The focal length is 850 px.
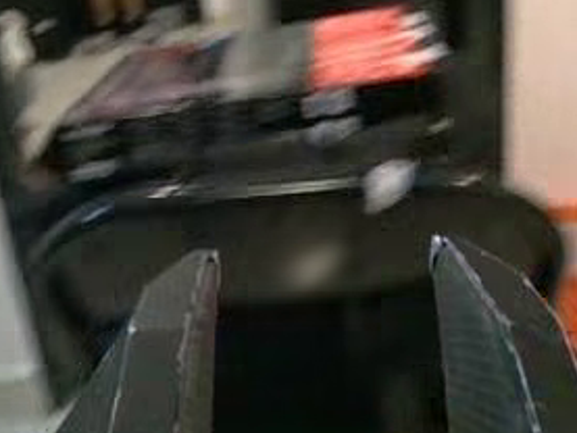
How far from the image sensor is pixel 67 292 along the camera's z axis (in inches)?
28.74

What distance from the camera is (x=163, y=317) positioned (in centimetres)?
9.0

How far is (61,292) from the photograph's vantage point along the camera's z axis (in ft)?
2.404

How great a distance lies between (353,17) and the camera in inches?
37.40

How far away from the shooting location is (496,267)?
0.099 meters

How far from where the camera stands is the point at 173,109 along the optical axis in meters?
0.813

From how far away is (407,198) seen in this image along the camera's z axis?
657 mm

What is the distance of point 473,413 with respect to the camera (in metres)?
0.087

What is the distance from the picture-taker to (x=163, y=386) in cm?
7.9
